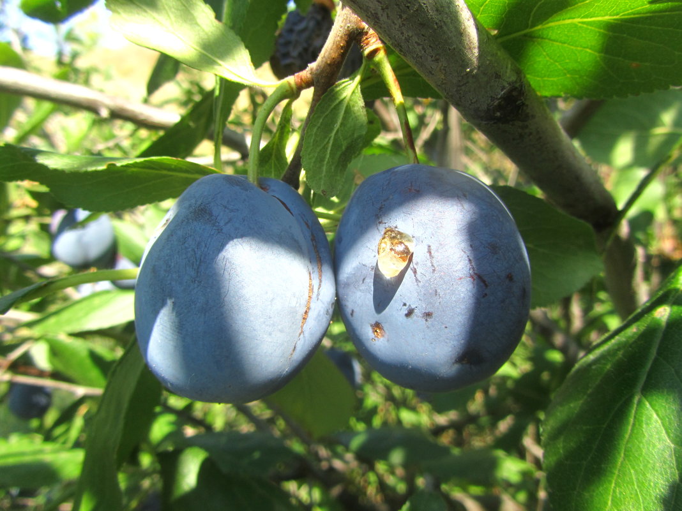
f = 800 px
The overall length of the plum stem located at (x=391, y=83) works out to 1 in.
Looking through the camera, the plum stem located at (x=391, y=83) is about 6 in away.
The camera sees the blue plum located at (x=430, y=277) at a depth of 5 in.
